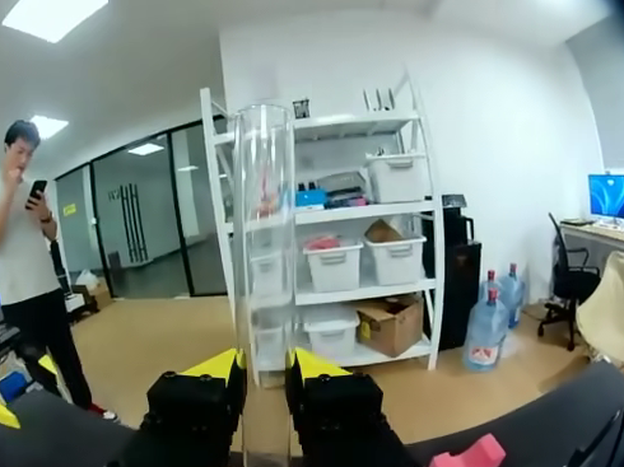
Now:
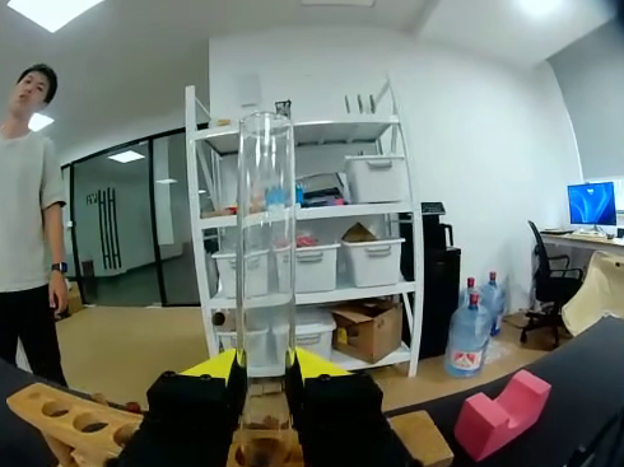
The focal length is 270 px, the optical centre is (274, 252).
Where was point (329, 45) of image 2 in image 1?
[343, 34]
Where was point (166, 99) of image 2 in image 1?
[181, 93]
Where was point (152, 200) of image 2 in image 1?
[174, 191]
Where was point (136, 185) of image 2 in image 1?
[158, 178]
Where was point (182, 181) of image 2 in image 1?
[203, 167]
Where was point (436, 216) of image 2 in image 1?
[457, 209]
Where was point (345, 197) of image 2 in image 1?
[367, 194]
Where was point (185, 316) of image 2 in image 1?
[212, 306]
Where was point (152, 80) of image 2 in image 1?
[165, 76]
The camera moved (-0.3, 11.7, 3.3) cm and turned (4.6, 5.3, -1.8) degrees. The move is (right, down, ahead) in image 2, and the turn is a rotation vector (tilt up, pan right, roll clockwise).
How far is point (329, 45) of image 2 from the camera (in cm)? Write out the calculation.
In image 1: (343, 34)
Lens distortion: too large to triangulate
Depth ≈ 155.7 cm
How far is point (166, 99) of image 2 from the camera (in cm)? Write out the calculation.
In image 1: (181, 93)
Lens distortion: too large to triangulate
Depth ≈ 274.0 cm
